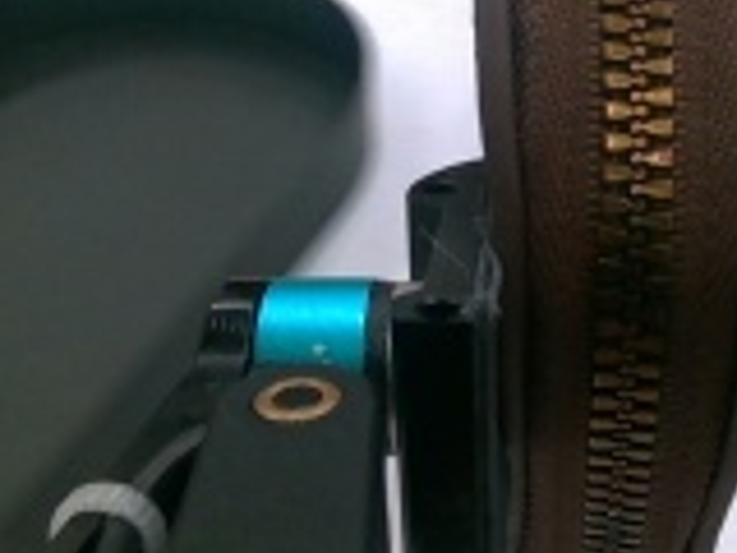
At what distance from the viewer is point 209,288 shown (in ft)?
0.810

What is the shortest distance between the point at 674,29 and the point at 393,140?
0.262 m

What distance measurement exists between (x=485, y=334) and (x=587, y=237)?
0.038ft

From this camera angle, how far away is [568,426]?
0.290 ft

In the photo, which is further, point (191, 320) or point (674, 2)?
point (191, 320)

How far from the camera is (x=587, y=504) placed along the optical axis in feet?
0.303

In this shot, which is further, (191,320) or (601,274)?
(191,320)

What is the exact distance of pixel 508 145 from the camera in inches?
3.16

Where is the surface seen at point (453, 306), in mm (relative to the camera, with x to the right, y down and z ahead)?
(7, 2, 81)

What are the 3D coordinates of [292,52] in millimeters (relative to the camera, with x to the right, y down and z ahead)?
(-26, -80, 361)

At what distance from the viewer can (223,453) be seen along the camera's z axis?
0.225 ft

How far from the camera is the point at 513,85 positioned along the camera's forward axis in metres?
0.079

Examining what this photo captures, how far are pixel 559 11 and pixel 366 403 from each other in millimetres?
34

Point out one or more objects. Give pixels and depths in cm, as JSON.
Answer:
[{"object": "brown zip pouch", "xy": [637, 145], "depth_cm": 7.8}]

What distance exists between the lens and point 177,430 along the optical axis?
0.263ft

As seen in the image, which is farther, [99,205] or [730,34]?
[99,205]

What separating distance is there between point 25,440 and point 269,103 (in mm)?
146

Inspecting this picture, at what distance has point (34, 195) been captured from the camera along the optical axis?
32.2 centimetres
